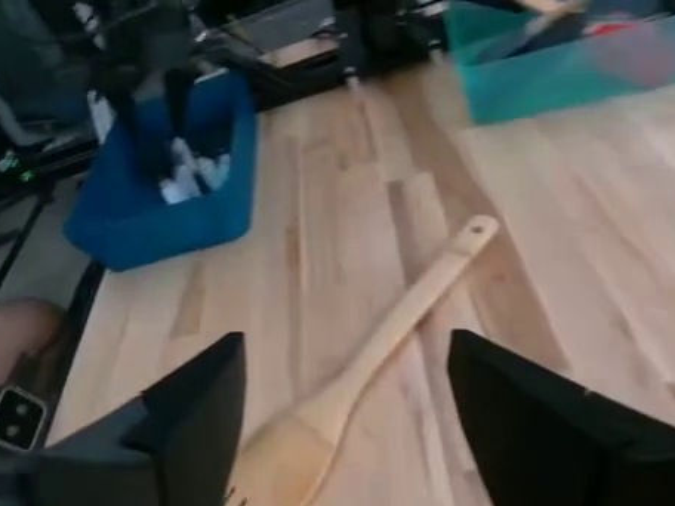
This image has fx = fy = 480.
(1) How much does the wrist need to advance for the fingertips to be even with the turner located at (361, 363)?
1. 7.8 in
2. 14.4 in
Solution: 1
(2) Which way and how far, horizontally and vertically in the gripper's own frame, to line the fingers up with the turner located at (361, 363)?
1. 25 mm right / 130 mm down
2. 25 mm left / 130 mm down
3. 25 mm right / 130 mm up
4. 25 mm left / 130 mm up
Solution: 1
